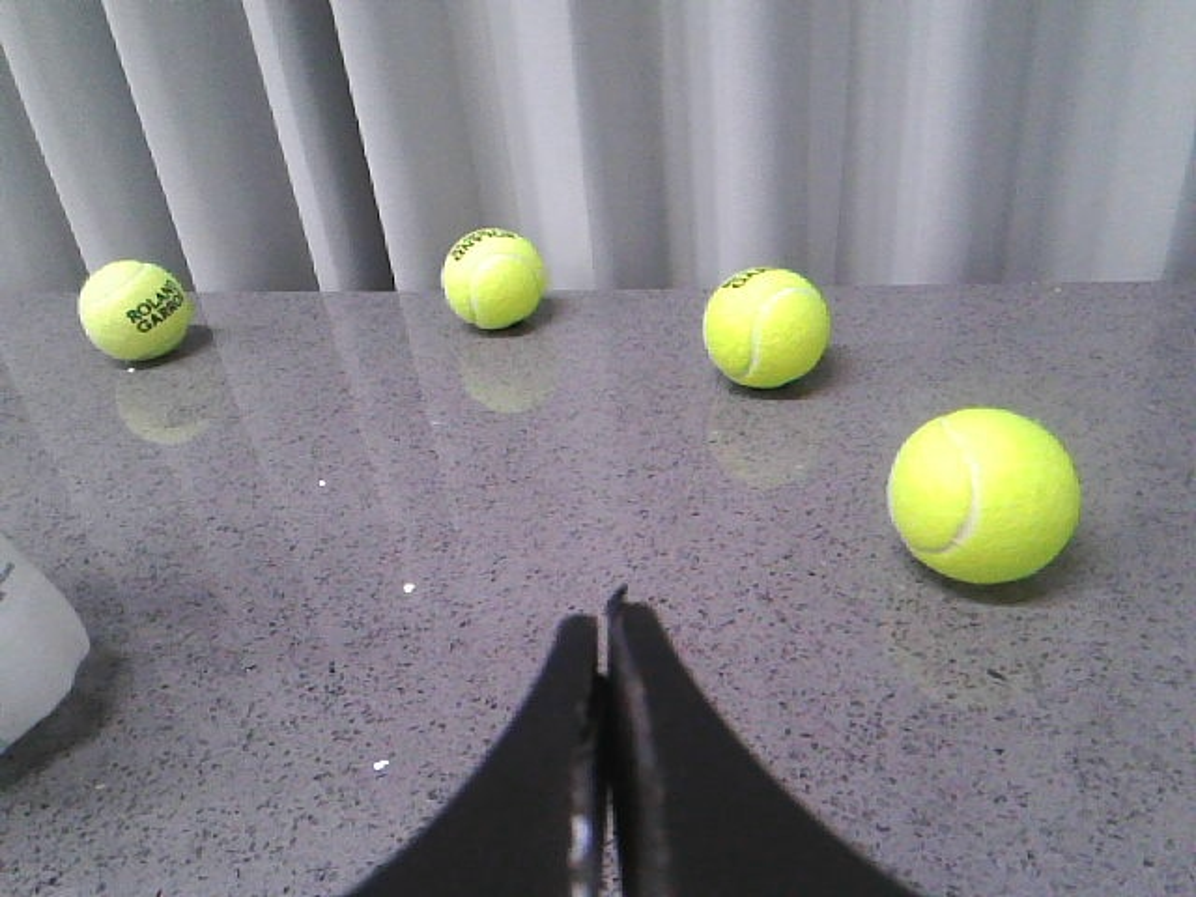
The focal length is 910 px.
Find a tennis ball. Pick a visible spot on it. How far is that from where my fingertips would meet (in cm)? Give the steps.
Where the fingertips would meet: at (610, 677), depth: about 11.7 cm
Tennis ball: at (982, 484), depth: about 32.1 cm
Forward = object depth - fingertip depth = 32.1 - 11.7 = 20.4 cm
Right of the fingertips: about 13.0 cm
Down from the fingertips: about -1.2 cm
Distance = sqrt(forward^2 + right^2 + down^2) = sqrt(20.4^2 + 13.0^2 + (-1.2)^2) = 24.2 cm
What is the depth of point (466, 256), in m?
0.586
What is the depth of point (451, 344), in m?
0.608
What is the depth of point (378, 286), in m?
0.740
